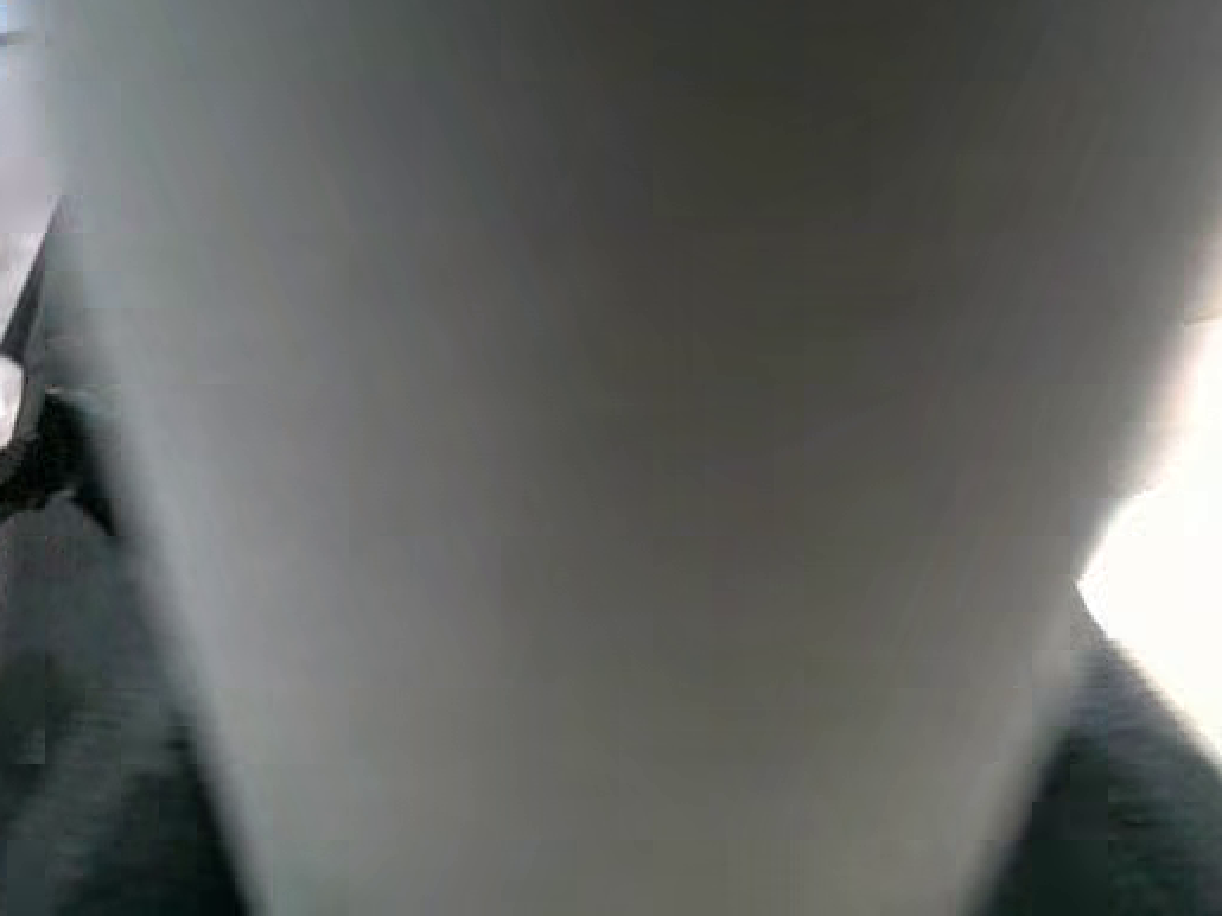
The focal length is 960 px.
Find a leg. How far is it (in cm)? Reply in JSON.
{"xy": [620, 347], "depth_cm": 4.5}
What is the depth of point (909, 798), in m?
0.057
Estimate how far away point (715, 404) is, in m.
0.046
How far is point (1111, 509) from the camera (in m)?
0.052
